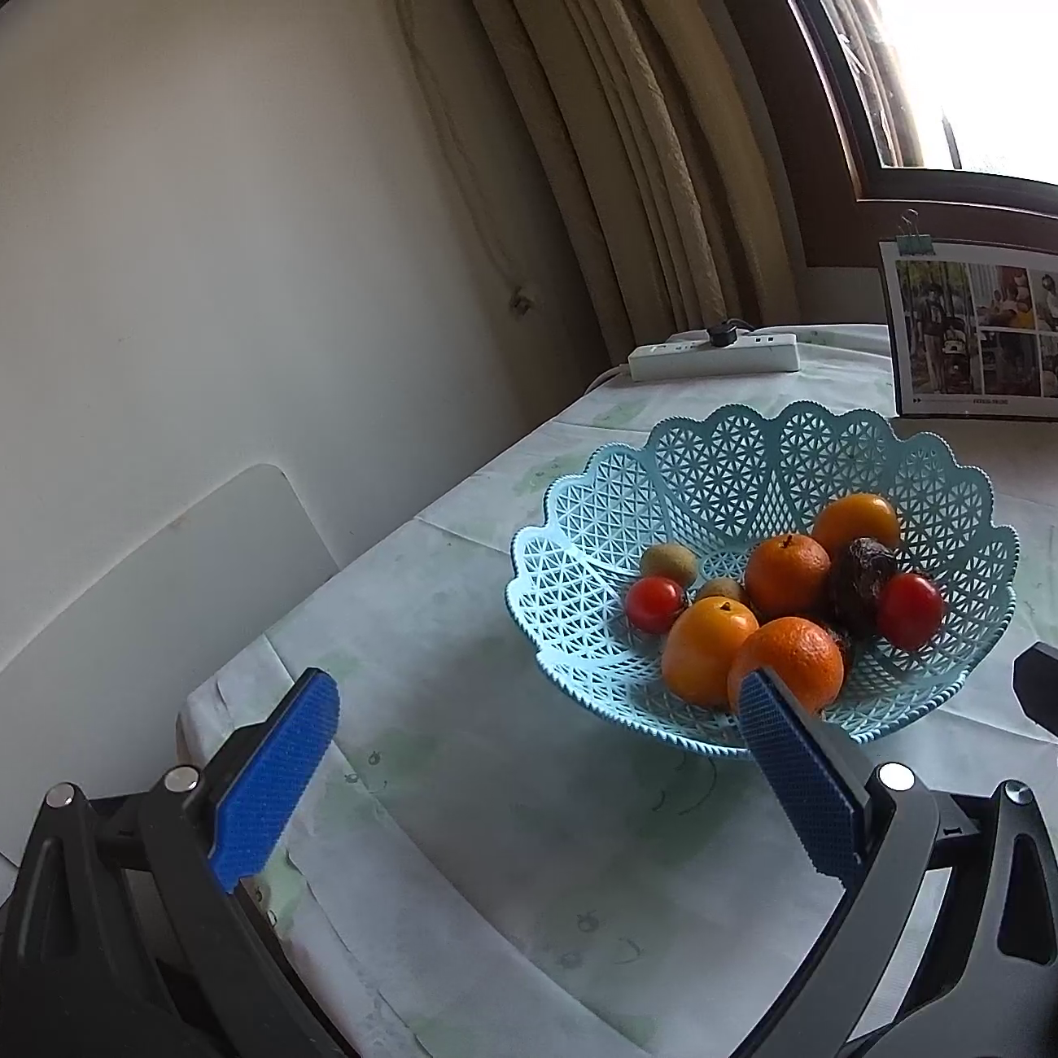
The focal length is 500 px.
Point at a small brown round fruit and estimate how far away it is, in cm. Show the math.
Pixel: (663, 560)
Edge pixels: (641, 554), (697, 570)
Size in the image = √((697 - 641)² + (570 - 554)²) = 58 px
Actual size ≈ 2.8 cm
Distance from the camera = focal length × actual size / size in the image = 500 × 2.8 / 58 = 24.1 cm
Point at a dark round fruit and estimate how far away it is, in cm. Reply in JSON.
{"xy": [863, 567], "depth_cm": 16.4}
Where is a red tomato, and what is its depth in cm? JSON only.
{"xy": [912, 608], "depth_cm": 14.2}
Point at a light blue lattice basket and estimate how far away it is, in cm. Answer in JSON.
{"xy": [736, 479], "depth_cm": 26.9}
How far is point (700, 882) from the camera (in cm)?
12.6
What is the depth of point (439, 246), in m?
0.663
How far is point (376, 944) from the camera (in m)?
0.129
